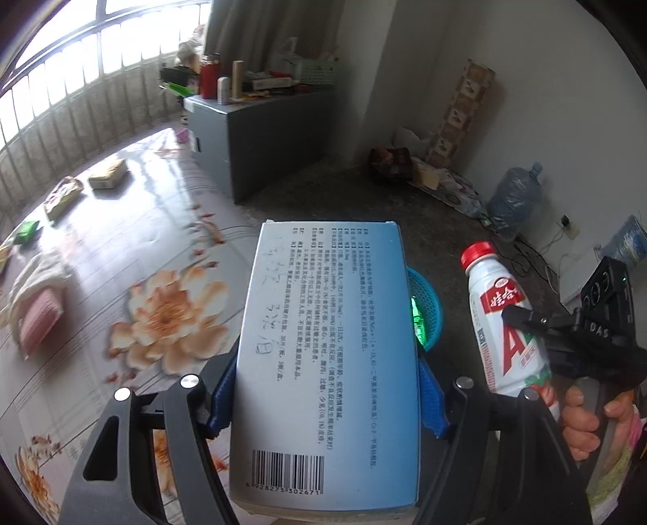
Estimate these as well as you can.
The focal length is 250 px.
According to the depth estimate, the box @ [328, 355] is 9cm from the camera.
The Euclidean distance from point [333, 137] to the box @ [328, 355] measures 133cm.
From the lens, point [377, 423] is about 7cm away.
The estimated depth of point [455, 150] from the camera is 115cm.
